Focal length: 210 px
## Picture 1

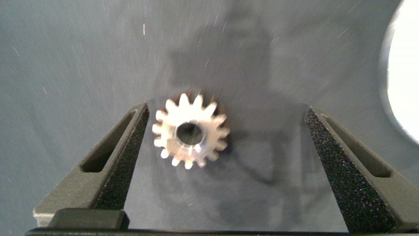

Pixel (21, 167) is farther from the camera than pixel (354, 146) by 6.6 centimeters.
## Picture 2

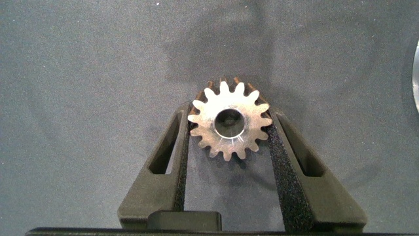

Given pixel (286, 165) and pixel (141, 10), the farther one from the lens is pixel (141, 10).
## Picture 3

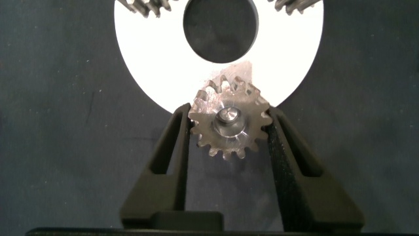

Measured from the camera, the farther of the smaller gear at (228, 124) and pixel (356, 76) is pixel (356, 76).
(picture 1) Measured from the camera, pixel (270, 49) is 13.0 centimeters away.
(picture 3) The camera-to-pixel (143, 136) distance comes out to 16.6 centimeters.
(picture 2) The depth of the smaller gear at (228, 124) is 12.1 centimeters.
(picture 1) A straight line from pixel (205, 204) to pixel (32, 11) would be 17.1 centimeters long.
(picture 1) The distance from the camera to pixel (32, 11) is 12.8 centimeters.
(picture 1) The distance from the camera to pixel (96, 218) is 5.9 centimeters.
